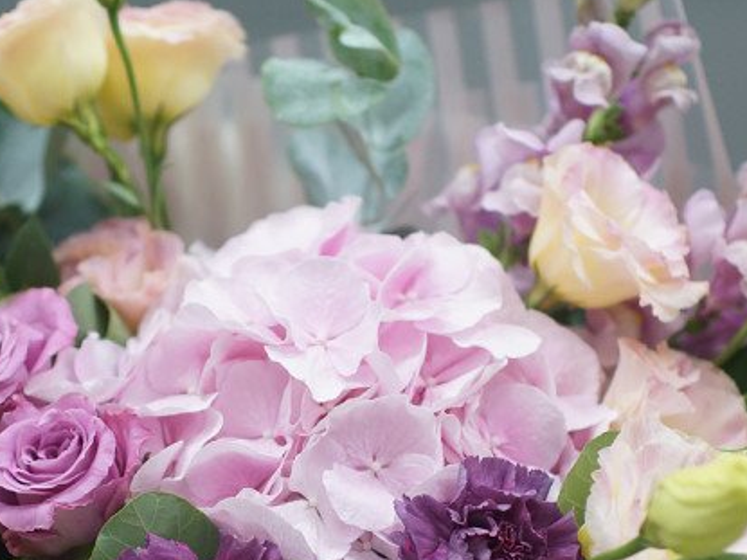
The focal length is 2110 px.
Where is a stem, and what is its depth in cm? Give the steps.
Pixel: (141, 126)
Opposite edges: (114, 6), (162, 227)
Size in pixels = sqrt((162 - 114)^2 + (227 - 6)^2) = 226 px
Actual size: about 7.9 cm
Distance = focal length * actual size / size in pixels = 2110 * 7.9 / 226 = 73.8 cm
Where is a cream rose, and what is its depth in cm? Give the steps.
Pixel: (609, 236)
Opposite edges: (544, 162), (681, 310)
Size in pixels = sqrt((681 - 544)^2 + (310 - 162)^2) = 202 px
Actual size: about 6.3 cm
Distance = focal length * actual size / size in pixels = 2110 * 6.3 / 202 = 65.8 cm
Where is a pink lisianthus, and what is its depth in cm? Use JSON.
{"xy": [679, 395], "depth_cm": 64.2}
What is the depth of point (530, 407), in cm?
60.9
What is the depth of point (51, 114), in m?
0.71
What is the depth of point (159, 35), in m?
0.71
